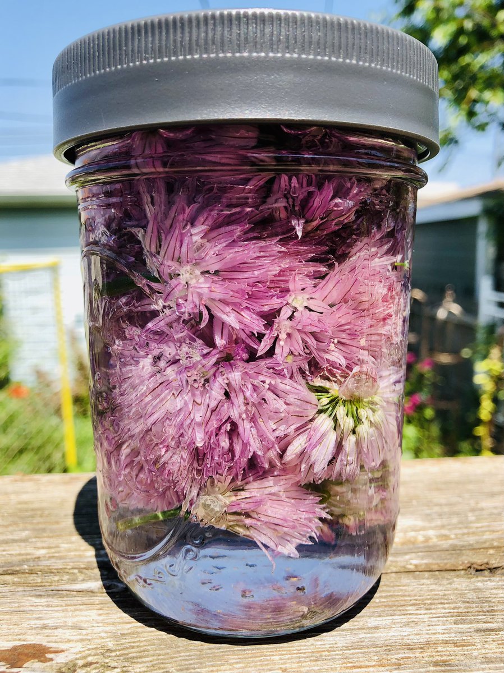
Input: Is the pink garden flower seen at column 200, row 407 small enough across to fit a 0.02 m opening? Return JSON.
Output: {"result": false}
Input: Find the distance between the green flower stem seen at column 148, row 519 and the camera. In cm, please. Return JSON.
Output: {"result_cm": 18}
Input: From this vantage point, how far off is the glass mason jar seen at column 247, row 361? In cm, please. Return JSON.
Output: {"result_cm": 16}
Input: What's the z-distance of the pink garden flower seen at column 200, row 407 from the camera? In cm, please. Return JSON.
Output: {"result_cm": 16}
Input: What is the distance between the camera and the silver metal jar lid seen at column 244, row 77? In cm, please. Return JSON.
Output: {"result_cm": 15}
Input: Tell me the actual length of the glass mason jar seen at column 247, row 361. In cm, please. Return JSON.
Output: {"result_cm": 12}
